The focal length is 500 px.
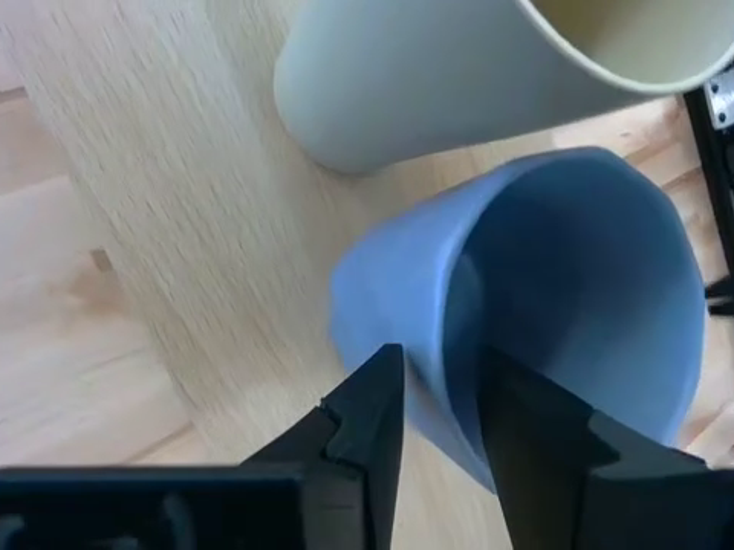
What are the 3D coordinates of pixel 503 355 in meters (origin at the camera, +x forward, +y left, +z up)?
(0.098, -0.028, -0.016)

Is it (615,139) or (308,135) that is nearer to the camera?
(308,135)

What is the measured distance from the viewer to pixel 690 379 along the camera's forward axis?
0.407 ft

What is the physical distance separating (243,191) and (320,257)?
37mm

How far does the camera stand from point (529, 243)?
0.157 m

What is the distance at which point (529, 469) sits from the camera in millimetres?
73

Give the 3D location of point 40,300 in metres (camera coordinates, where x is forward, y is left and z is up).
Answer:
(0.282, 0.180, -0.014)

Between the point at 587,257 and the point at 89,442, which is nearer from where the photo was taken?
the point at 587,257

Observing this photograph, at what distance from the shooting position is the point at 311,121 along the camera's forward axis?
0.164 meters

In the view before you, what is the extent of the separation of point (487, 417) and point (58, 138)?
0.152 metres

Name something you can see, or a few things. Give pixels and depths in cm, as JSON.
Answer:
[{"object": "cream cup", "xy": [454, 77], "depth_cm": 9.4}]

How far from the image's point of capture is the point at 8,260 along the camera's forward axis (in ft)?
0.906

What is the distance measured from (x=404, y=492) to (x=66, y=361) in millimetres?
207

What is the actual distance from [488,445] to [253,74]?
150mm

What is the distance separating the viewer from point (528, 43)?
7.5 cm

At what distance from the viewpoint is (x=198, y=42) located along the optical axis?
173 mm

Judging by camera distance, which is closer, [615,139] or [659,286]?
[659,286]

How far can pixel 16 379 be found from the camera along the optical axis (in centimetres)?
27.8
